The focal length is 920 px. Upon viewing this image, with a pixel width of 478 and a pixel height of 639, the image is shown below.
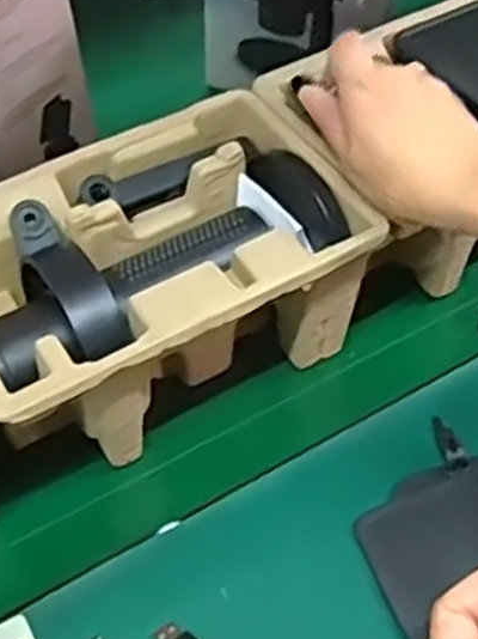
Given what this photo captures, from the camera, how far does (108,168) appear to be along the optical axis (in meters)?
0.515

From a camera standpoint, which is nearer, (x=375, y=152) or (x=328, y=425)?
(x=375, y=152)

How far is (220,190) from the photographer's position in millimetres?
516

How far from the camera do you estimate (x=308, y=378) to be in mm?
553

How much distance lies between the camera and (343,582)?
1.492ft

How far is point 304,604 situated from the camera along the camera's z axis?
44.9cm

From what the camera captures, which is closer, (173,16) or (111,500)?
(111,500)

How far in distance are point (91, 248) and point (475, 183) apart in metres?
0.203

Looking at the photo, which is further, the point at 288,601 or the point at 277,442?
the point at 277,442

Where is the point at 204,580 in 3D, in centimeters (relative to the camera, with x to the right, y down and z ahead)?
(-1.7, 13.0, 45.5)

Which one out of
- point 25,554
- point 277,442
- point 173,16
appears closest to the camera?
point 25,554

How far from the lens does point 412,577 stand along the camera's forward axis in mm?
451

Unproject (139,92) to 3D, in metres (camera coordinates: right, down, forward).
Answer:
(-0.098, -0.222, 0.894)

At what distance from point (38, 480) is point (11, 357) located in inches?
3.70

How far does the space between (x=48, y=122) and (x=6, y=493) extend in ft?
0.757

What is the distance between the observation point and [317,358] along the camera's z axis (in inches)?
21.28

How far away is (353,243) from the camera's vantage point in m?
0.469

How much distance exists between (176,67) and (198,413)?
1.524 ft

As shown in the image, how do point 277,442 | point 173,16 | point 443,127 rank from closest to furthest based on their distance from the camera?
point 443,127 → point 277,442 → point 173,16

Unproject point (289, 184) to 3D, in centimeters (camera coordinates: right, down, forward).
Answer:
(2.8, -7.4, 50.5)

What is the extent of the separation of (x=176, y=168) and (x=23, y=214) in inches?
3.87

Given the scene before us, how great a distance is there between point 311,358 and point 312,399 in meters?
0.030

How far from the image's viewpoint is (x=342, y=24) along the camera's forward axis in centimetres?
63.8
